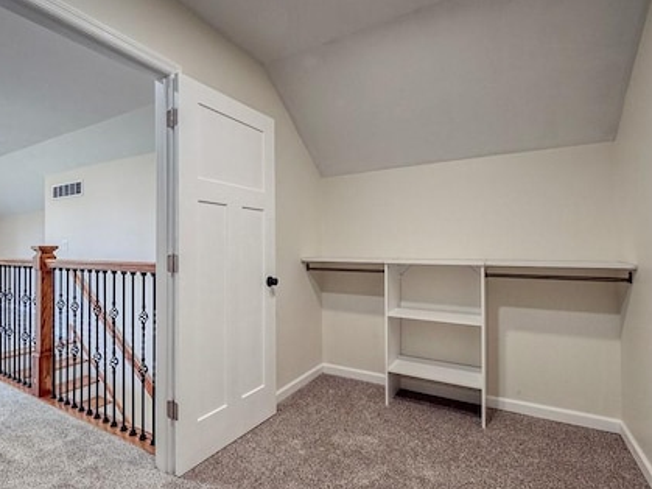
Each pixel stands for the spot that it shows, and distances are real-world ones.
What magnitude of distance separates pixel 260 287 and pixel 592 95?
2.29 m

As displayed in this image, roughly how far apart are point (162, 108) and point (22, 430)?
221 centimetres

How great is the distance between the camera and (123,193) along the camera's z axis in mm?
4135

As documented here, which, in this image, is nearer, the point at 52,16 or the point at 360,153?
the point at 52,16

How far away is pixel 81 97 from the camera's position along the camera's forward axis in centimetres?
299

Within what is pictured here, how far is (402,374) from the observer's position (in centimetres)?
267

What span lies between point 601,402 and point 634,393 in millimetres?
330

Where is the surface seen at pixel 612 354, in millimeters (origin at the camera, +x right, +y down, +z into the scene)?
(1740, 669, 2342)

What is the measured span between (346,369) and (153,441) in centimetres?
159

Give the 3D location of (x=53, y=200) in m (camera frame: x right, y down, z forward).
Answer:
(-3.71, -0.60, 4.80)

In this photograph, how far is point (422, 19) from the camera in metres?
2.10

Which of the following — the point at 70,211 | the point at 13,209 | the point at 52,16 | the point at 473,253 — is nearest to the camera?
the point at 52,16

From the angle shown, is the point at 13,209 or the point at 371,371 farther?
the point at 13,209

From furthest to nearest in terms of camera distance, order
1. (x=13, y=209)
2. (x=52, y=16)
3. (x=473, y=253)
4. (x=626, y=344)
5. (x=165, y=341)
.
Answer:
(x=13, y=209)
(x=473, y=253)
(x=626, y=344)
(x=165, y=341)
(x=52, y=16)

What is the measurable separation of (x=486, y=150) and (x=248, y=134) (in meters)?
1.66

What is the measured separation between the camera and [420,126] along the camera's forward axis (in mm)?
2655

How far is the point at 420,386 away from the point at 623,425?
3.91 ft

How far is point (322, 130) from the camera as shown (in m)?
2.90

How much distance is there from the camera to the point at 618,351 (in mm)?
2329

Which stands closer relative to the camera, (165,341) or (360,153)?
(165,341)

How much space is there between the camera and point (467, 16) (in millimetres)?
2030

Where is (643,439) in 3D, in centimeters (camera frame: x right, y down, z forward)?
(160, 99, 195)

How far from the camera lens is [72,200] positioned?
4.59 metres
